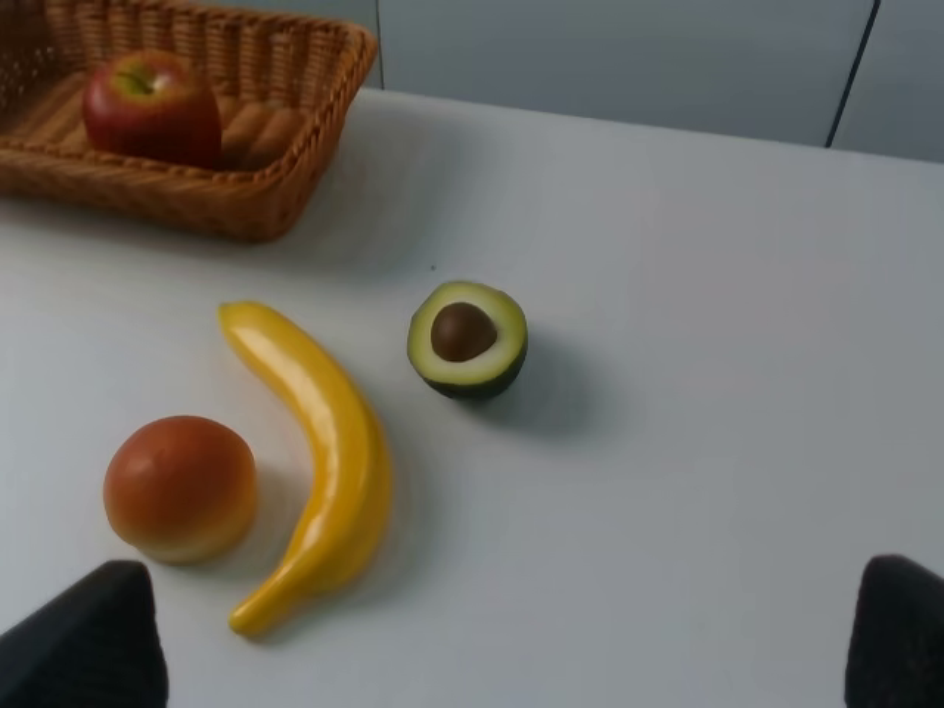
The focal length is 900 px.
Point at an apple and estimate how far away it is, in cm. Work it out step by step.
Pixel: (151, 105)
Edge pixels: (146, 158), (164, 51)
Size in the image = √((164 − 146)² + (158 − 51)²) = 109 px
Actual size ≈ 6.7 cm
Depth = focal length × actual size / size in the image = 900 × 6.7 / 109 = 55.3 cm
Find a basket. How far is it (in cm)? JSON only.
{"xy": [221, 207], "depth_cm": 50.4}
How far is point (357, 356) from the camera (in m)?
0.491
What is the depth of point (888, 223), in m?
0.580
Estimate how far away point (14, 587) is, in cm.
39.9
